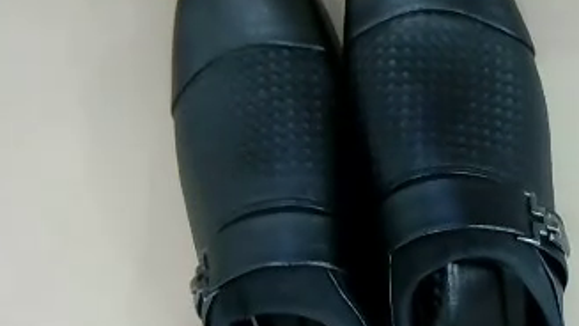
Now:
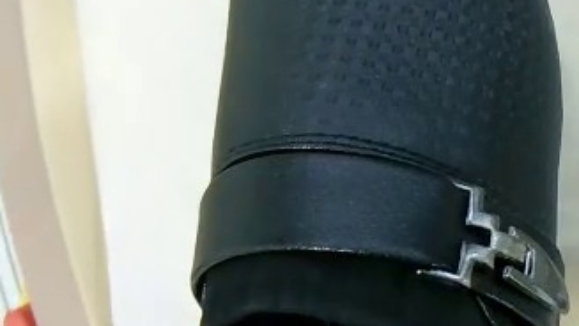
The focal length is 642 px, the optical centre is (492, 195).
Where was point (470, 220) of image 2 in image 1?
moved
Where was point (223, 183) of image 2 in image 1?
on the gripper
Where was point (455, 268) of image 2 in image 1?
moved
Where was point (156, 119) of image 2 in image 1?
out of view
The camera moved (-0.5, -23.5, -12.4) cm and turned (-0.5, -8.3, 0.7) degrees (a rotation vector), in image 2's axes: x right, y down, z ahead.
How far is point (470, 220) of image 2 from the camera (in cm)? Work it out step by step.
Match in image 1: it moved, so can't triangulate
Depth by eye ≈ 11.9 cm
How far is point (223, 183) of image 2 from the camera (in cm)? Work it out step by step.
Match in image 1: it moves with the camera, so can't triangulate
Depth by eye ≈ 11.6 cm
